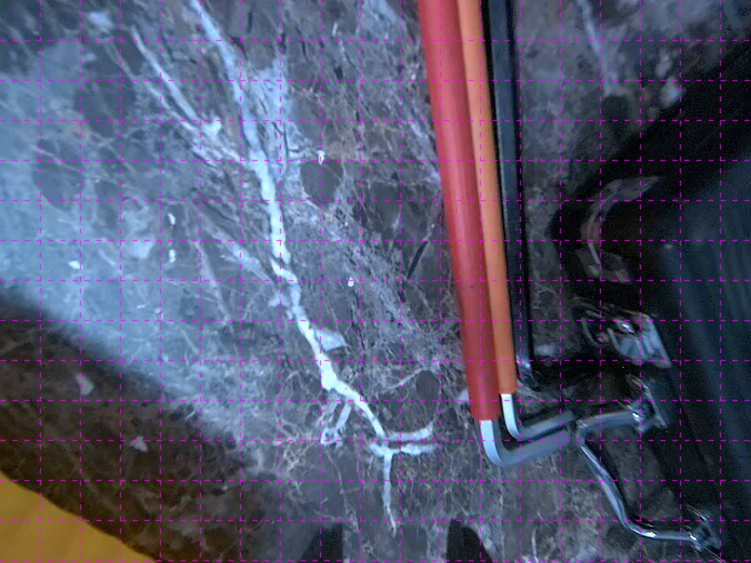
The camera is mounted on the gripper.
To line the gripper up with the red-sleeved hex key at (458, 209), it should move 26 mm right and 55 mm up.
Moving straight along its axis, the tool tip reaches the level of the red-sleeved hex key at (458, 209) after 96 mm.
